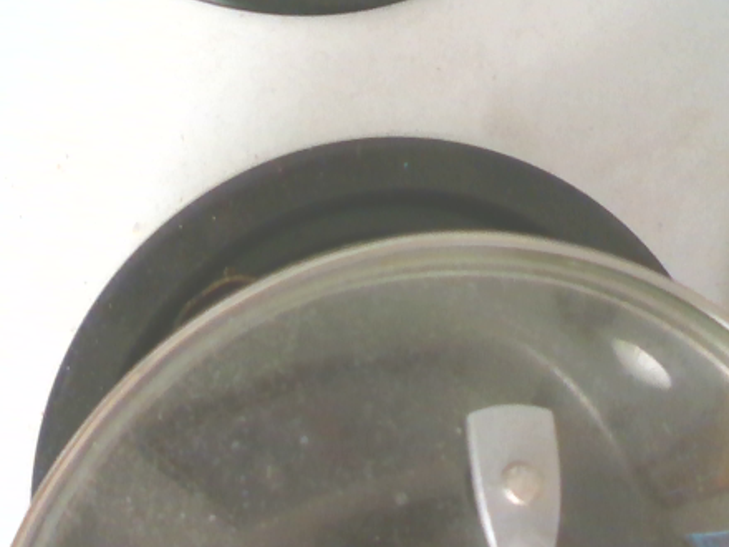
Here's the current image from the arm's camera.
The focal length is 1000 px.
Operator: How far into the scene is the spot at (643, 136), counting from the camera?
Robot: Somewhere near 0.270 meters.
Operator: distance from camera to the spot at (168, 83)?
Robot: 0.246 meters or so.
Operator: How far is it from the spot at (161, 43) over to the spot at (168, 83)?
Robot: I'd say 0.010 meters.
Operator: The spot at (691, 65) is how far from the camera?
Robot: 0.273 meters, roughly.
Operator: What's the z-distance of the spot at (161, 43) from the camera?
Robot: Close to 0.246 meters.
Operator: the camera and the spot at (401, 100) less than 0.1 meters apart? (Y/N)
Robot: N
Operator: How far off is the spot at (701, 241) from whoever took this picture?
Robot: It's 0.274 meters away.
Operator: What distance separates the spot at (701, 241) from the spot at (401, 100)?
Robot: About 0.091 meters, straight-line.
